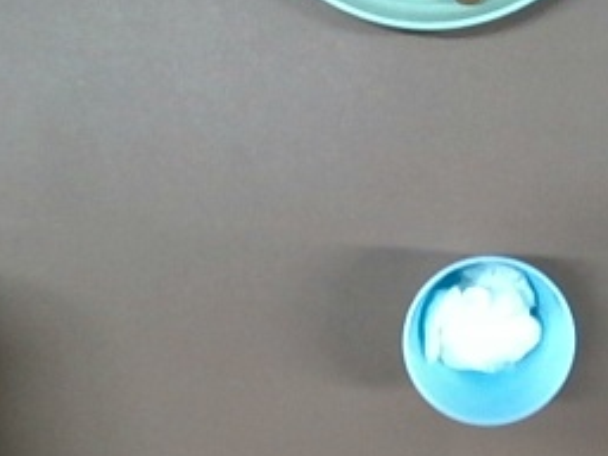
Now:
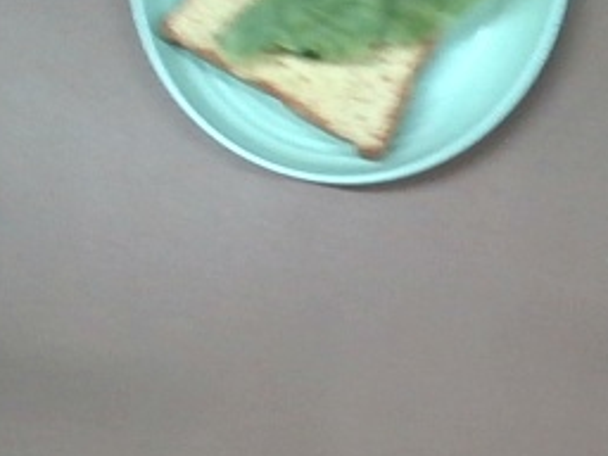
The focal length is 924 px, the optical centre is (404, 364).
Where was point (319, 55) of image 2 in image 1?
out of view
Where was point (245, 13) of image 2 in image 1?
out of view
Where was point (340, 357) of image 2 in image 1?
[453, 202]
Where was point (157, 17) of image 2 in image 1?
out of view
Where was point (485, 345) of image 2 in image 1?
[591, 175]
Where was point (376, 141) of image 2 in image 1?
out of view
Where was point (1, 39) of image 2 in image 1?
out of view
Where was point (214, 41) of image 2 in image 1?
out of view
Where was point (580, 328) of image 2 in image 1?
out of view
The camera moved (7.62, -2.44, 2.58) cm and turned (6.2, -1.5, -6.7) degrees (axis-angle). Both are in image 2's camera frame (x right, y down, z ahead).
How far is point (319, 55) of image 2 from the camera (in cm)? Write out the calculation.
Same point in image 1: out of view, so can't triangulate
Estimated depth ≈ 41.3 cm
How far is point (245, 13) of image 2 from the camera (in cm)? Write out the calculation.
Same point in image 1: out of view, so can't triangulate
Estimated depth ≈ 40.2 cm
